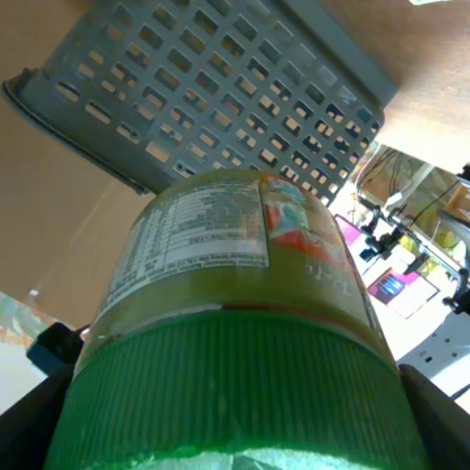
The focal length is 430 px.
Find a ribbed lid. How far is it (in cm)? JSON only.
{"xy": [236, 391], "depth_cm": 6.0}
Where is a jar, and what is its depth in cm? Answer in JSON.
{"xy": [236, 248], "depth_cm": 8.5}
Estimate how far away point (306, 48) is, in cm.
47.9
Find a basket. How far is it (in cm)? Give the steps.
Position in the image: (209, 90)
Edge pixels: (3, 86), (384, 104)
Apparent size = √((384 − 3)² + (104 − 86)²) = 381 px
Physical size ≈ 44.0 cm
Depth = focal length × physical size ÷ apparent size = 430 × 44.0 ÷ 381 = 49.7 cm
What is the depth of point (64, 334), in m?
0.411
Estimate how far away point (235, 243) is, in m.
0.086
